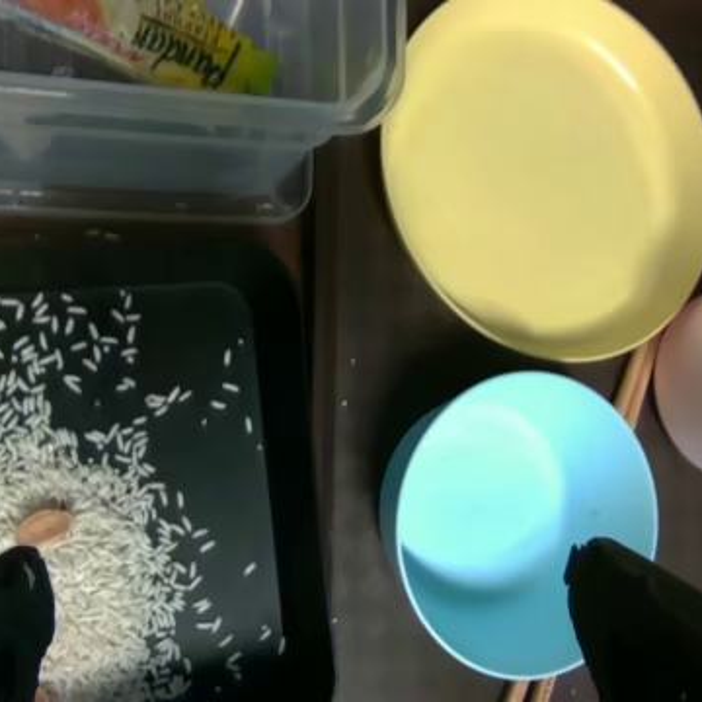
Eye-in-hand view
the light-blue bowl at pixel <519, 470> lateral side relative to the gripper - right
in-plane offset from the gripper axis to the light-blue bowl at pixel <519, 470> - 10.1 cm right / 10.9 cm down
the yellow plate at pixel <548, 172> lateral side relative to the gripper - right
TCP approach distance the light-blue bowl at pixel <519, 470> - 17.2 cm
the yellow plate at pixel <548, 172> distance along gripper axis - 25.5 cm
